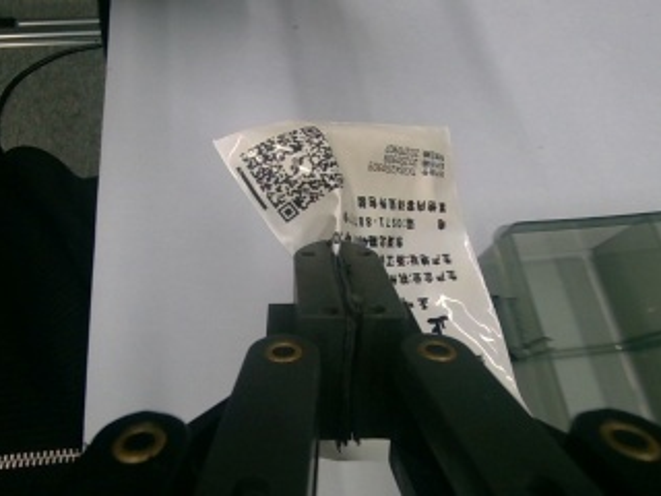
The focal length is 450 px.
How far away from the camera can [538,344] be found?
0.169 meters

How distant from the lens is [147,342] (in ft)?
0.618

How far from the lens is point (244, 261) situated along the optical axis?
0.207m

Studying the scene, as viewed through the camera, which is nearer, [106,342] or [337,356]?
[337,356]

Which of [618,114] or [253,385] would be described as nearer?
[253,385]

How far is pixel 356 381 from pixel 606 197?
0.229 meters

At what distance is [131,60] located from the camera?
244 millimetres

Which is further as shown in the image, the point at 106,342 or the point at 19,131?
the point at 19,131

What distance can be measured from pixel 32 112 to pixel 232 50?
0.896 meters

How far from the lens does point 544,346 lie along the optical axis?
168mm

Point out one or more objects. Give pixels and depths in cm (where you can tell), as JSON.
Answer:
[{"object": "small clear plastic bag", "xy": [352, 197]}, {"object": "box", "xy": [620, 311], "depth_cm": 21.9}]

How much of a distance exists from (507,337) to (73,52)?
3.755 ft

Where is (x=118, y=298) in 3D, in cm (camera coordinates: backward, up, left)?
(-19.4, -2.3, 9.5)

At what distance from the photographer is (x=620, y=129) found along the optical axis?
272 millimetres

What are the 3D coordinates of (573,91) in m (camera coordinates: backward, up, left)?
(-0.278, 0.093, -0.143)

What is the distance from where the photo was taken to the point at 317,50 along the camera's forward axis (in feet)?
0.868

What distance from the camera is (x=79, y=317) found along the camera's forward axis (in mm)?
227
